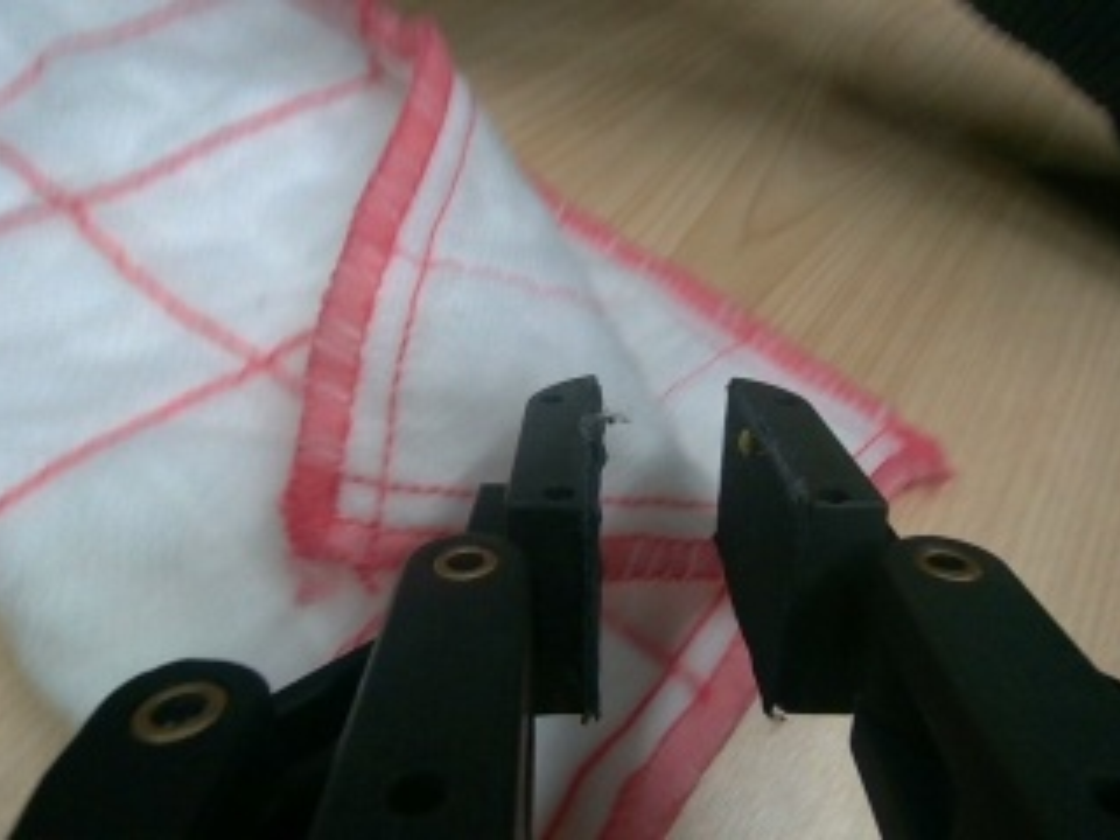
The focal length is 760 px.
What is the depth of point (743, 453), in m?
0.093
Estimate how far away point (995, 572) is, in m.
0.067
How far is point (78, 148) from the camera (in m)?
0.141
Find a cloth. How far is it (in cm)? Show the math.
Position in the image: (229, 288)
Opposite edges: (40, 681), (492, 137)
Apparent span = sqrt((492 - 40)^2 + (681 - 137)^2) = 707 px
True span: about 13.0 cm
Distance from the camera = focal length * true span / apparent span = 760 * 13.0 / 707 = 14.0 cm
